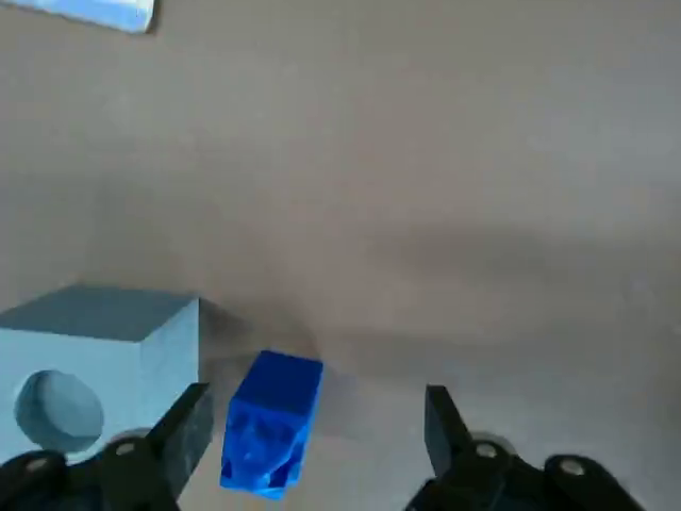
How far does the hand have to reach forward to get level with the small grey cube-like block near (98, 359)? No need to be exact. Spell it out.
five centimetres
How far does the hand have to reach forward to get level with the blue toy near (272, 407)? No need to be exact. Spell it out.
seven centimetres
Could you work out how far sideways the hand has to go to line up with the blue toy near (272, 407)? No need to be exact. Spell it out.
three centimetres to the left
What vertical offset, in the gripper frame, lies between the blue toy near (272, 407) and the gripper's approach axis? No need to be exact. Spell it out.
four centimetres down
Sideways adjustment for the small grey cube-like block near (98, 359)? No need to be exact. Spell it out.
twelve centimetres to the left
